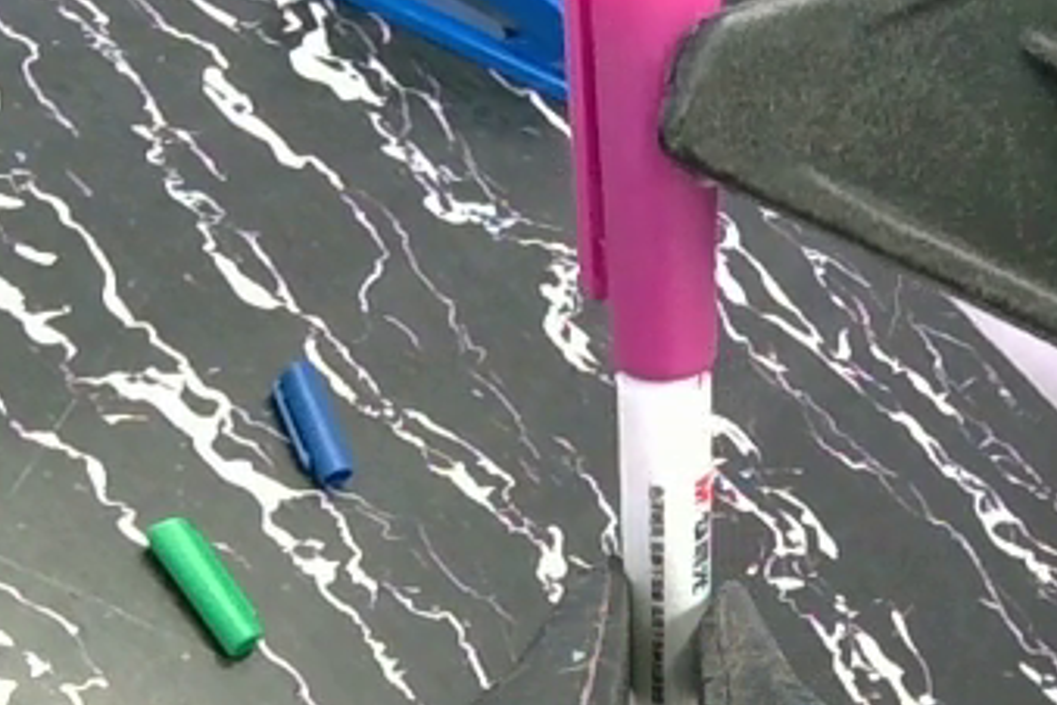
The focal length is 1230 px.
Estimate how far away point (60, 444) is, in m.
0.34
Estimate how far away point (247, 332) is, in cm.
40.0
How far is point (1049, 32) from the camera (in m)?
0.12
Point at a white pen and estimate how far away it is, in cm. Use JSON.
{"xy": [628, 10], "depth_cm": 10.7}
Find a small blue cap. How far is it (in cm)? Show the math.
Location: (304, 403)
Edges: (289, 368), (336, 487)
Apparent span = sqrt((336 - 289)^2 + (487 - 368)^2) = 128 px
Physical span: about 4.2 cm
Distance = focal length * physical span / apparent span = 1230 * 4.2 / 128 = 40.4 cm
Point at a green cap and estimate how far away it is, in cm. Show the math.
Location: (179, 544)
Edges: (160, 521), (252, 647)
Apparent span = sqrt((252 - 160)^2 + (647 - 521)^2) = 156 px
Physical span: about 4.3 cm
Distance = focal length * physical span / apparent span = 1230 * 4.3 / 156 = 33.9 cm
